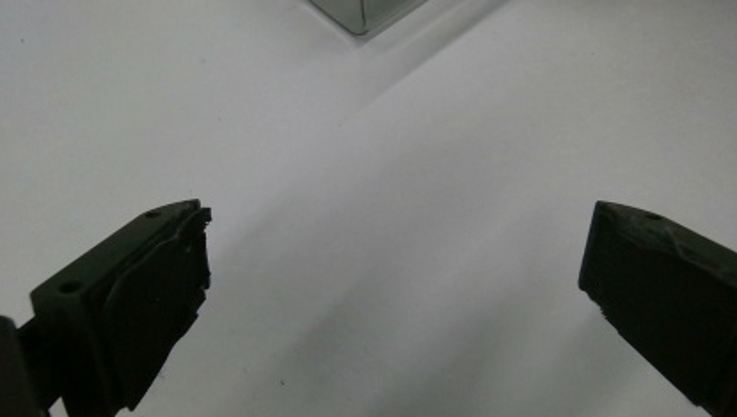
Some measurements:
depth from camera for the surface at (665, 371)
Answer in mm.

73 mm

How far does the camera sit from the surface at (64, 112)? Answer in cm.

17.8 cm

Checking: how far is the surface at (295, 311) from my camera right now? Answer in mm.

129 mm

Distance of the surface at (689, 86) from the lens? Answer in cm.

15.3 cm

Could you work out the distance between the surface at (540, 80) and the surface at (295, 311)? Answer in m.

0.134 m

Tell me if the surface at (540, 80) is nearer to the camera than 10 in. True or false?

true

